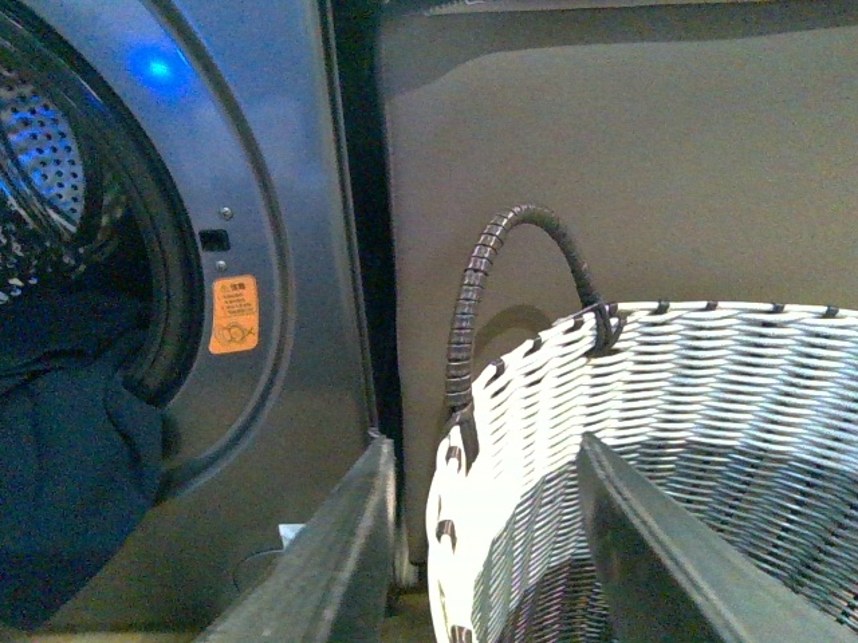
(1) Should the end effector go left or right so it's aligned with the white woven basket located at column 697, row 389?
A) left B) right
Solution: B)
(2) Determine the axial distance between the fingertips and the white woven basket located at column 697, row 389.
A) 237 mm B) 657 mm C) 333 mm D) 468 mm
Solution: A)
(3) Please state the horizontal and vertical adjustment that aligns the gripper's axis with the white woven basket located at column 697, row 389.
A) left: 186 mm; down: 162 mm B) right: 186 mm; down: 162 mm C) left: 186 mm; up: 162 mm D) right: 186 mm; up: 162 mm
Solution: B)
